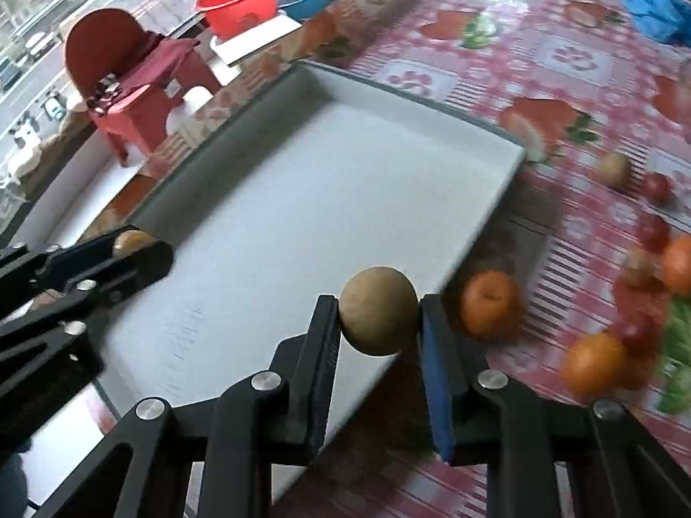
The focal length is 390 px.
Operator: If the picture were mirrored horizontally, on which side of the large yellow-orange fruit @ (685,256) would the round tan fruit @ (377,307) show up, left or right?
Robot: right
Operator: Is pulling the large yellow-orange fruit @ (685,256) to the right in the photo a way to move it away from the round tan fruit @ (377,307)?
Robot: yes
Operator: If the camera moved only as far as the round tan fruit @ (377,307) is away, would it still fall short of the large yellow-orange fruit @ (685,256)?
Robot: yes
